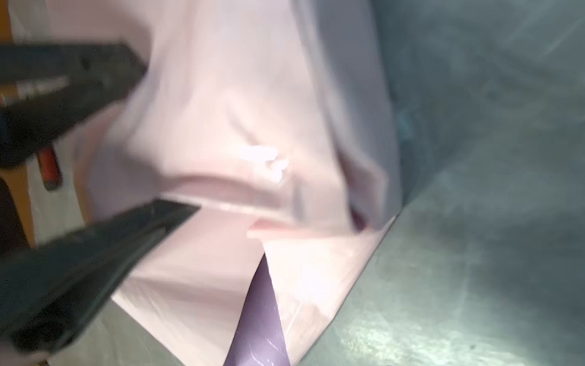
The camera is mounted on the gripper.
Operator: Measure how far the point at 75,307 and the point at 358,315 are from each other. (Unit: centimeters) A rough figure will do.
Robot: About 11 cm, straight-line.
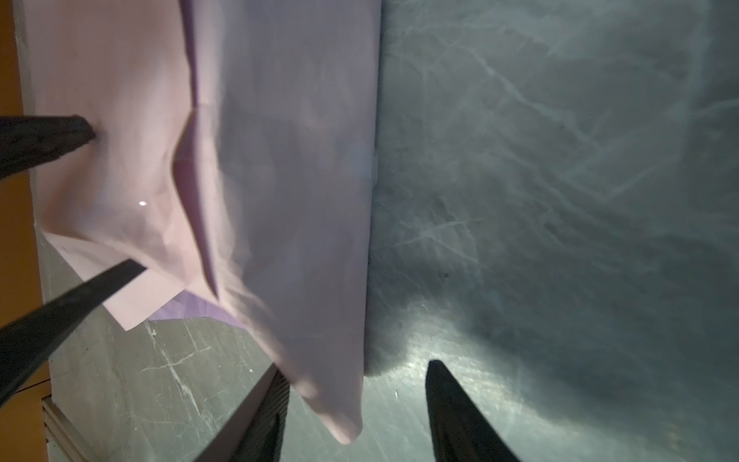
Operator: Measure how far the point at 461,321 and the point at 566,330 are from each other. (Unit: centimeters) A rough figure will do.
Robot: About 3 cm, straight-line.
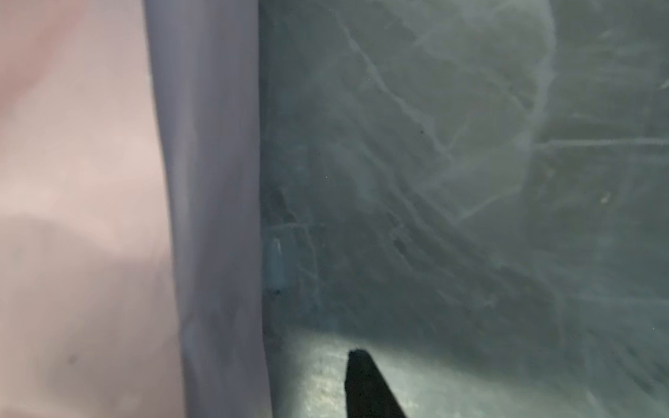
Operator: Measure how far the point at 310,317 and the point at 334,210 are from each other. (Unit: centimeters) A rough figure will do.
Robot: About 3 cm, straight-line.
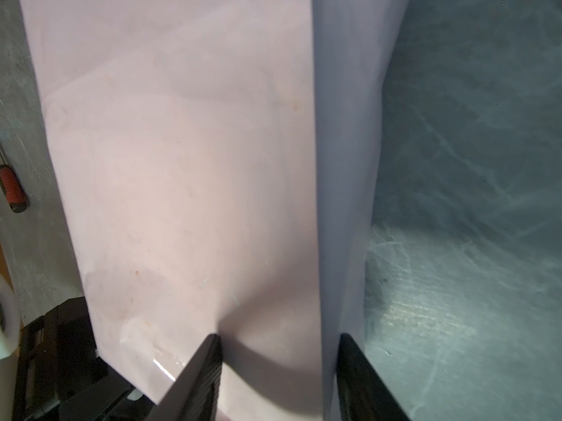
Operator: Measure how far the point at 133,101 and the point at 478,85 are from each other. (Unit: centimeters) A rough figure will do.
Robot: About 13 cm, straight-line.
